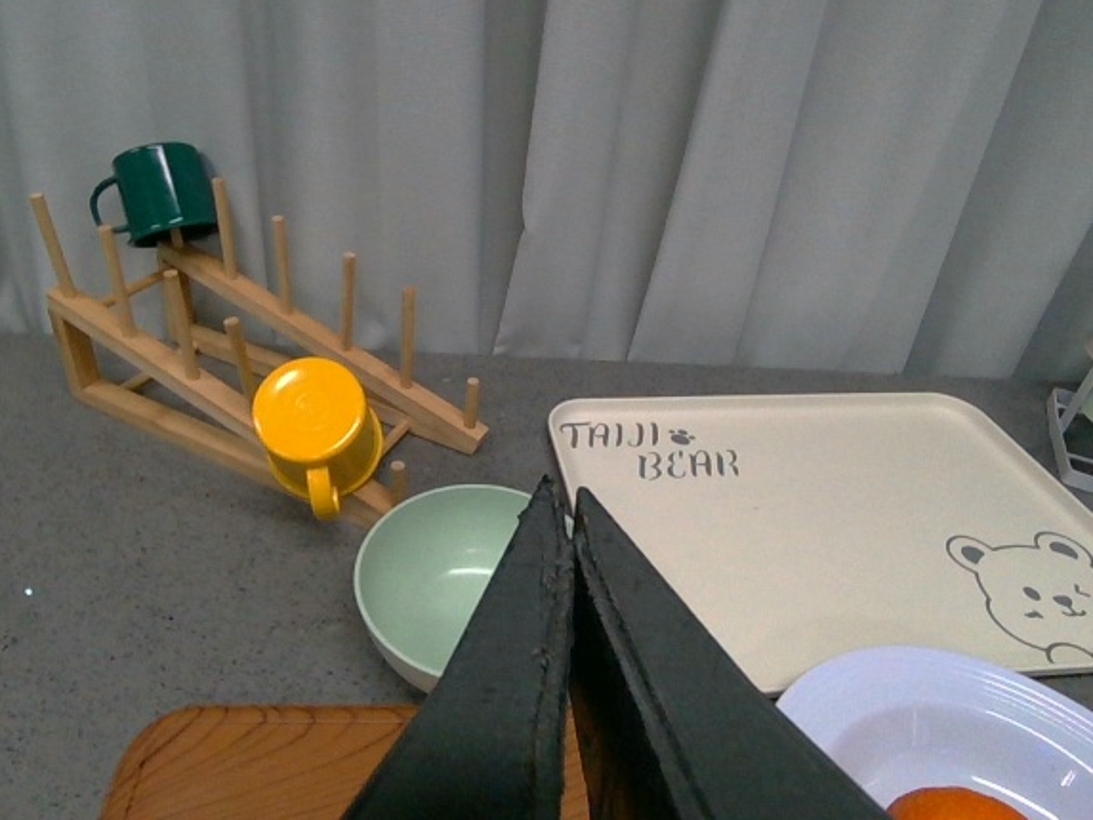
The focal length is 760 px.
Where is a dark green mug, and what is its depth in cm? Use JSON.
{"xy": [163, 191], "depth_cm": 59.9}
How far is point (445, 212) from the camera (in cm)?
63.0
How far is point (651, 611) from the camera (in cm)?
7.5
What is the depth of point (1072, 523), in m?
0.565
